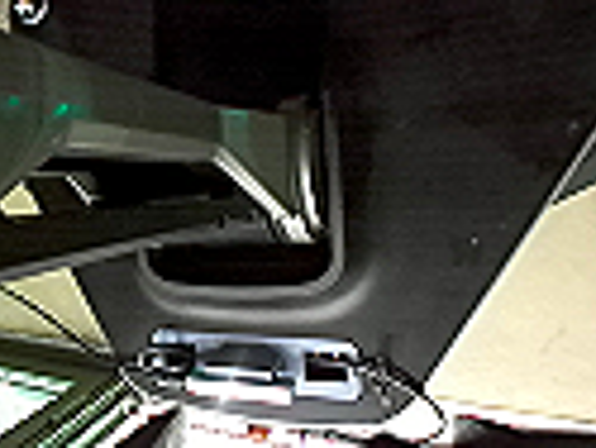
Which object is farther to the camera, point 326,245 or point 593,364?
point 593,364

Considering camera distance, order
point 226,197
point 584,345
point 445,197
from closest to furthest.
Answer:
point 226,197 → point 445,197 → point 584,345

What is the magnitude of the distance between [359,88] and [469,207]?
143 mm

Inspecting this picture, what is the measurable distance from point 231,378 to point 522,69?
1.327ft

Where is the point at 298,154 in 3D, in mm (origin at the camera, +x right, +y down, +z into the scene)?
(-1, -54, 335)

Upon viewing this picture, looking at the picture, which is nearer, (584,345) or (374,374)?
(374,374)

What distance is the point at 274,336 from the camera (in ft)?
1.481

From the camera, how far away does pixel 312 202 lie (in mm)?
349

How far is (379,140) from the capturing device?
1.298 feet

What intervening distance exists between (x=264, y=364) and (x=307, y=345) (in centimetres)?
5.6

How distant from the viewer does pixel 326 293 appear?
41.8 centimetres

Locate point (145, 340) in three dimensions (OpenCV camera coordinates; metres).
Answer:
(-0.187, 0.144, 0.514)

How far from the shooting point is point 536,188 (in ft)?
1.215

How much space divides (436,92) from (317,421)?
339 mm

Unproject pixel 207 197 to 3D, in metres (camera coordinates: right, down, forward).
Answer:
(-0.062, -0.018, 0.289)

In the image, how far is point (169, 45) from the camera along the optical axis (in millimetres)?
470

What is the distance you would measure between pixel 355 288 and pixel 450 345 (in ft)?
0.317

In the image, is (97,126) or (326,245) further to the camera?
(326,245)

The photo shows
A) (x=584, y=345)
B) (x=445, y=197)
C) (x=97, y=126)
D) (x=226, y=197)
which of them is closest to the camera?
(x=97, y=126)

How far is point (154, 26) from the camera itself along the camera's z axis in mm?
475

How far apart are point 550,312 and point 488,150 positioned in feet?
1.336

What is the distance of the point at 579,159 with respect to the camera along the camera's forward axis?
0.361 metres

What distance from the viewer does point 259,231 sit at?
1.198ft
